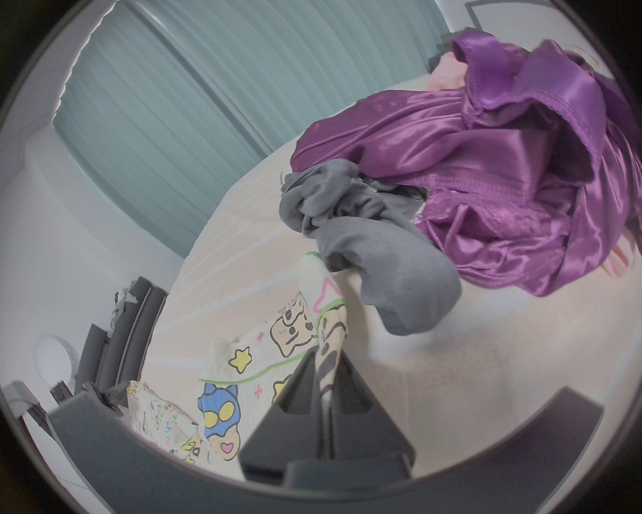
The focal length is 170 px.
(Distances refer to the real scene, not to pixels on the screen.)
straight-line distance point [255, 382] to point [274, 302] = 6.6 centimetres
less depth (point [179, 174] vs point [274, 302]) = Point [274, 302]
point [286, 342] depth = 11.0 centimetres
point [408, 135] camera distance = 9.4 centimetres
